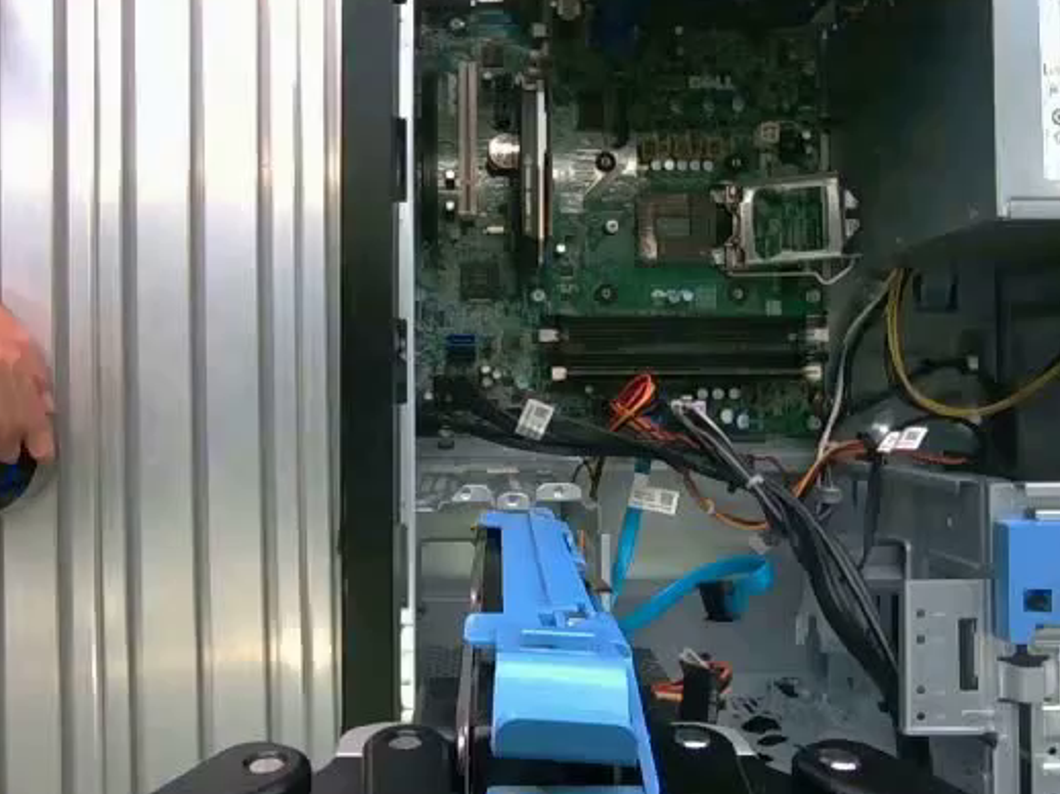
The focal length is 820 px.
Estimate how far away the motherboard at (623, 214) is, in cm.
47.1
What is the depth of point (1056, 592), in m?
0.305
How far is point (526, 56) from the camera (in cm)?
45.9
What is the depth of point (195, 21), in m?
0.478
